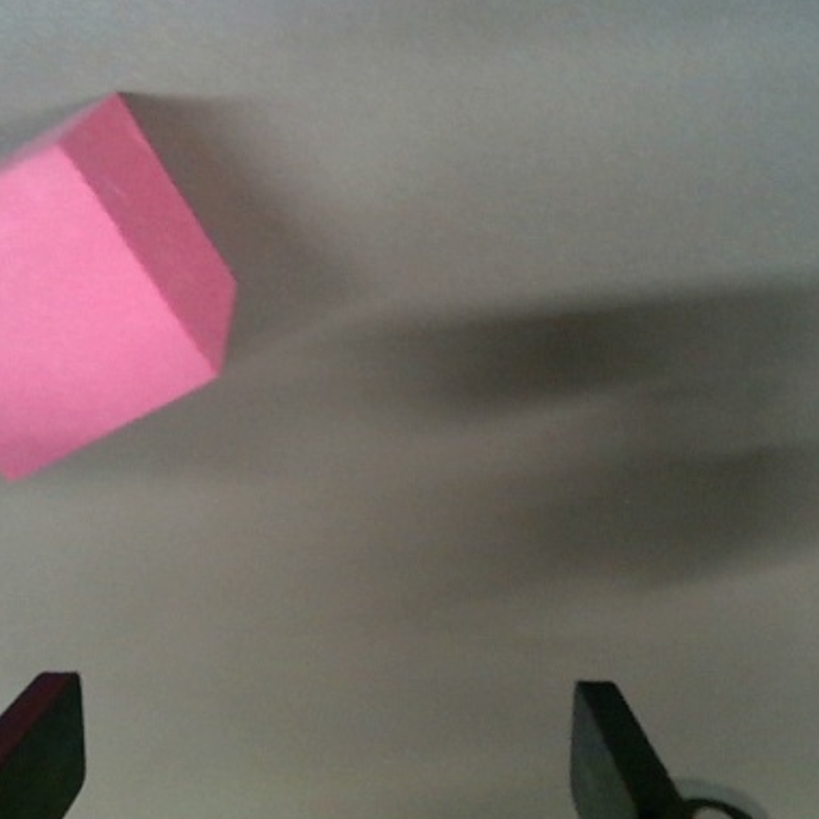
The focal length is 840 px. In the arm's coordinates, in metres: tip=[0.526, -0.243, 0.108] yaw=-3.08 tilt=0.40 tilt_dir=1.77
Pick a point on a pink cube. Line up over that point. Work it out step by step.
Pink cube: pixel (29, 286)
Going straight down, the gripper lands at: (324, 440)
Gap right in the image ≈ -0.057 m
Gap up in the image ≈ 0.076 m
Image right, in the arm's axes = (cos(yaw), sin(yaw)) = (cos(-3.08), sin(-3.08)) = (-0.998, -0.062)
Image up, in the arm's axes = (-sin(yaw), cos(yaw)) = (0.062, -0.998)
Move = gap right × image right + gap up × image up = -0.057 × (-0.998, -0.062) + 0.076 × (0.062, -0.998) = (0.062, -0.072) m
Goal = tip + move = (0.526, -0.243) + (0.062, -0.072) = (0.588, -0.315) m
Distance to move = √(0.062² + (-0.072)²) = 0.095 m
Already lined up (within 0.02 m)? 0.095 ≥ 0.02, so no
